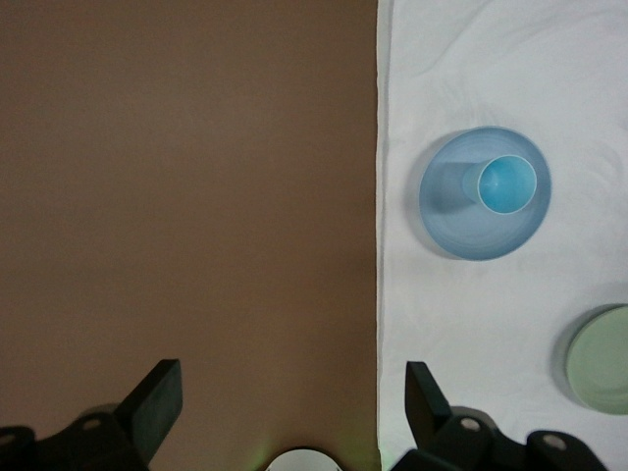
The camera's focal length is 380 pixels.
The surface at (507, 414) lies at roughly 65.9 cm from the camera.
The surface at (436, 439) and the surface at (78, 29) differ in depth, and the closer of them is the surface at (436, 439).
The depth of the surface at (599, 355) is 63.0 cm.
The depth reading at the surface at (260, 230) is 59.3 cm.
